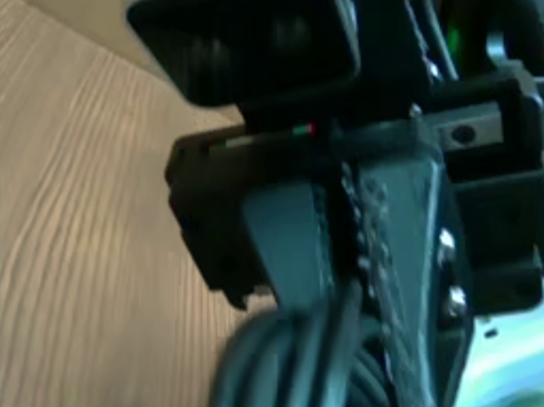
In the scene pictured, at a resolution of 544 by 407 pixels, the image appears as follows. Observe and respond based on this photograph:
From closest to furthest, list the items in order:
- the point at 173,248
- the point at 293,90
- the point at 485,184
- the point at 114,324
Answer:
the point at 293,90
the point at 485,184
the point at 114,324
the point at 173,248

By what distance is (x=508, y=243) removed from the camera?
0.623 feet

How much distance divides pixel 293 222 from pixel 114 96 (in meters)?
0.688

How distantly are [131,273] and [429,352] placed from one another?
504 mm

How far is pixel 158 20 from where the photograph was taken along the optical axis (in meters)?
0.139

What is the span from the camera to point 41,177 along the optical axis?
63.8 cm

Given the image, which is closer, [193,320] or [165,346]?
[165,346]

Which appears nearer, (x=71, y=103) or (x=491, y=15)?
(x=491, y=15)

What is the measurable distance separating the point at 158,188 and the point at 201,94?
1.923 feet

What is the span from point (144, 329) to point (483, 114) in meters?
0.453

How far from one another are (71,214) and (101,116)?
0.571ft

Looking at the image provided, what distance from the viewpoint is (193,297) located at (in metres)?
0.647

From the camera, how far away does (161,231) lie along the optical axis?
0.689 meters

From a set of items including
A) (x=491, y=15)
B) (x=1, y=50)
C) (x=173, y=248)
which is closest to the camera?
(x=491, y=15)

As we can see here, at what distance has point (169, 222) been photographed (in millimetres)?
705

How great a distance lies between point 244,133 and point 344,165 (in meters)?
0.035

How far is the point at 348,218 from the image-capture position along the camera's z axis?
0.584ft

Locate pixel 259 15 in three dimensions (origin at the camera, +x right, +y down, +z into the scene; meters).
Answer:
(-0.003, -0.038, 0.141)

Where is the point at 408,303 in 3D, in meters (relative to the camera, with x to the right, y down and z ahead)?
(0.029, 0.021, 0.147)

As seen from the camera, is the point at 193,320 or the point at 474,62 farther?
the point at 193,320

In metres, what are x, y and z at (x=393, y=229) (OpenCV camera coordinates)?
(0.027, 0.006, 0.156)

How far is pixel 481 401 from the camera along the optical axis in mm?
423

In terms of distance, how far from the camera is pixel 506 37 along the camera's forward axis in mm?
244
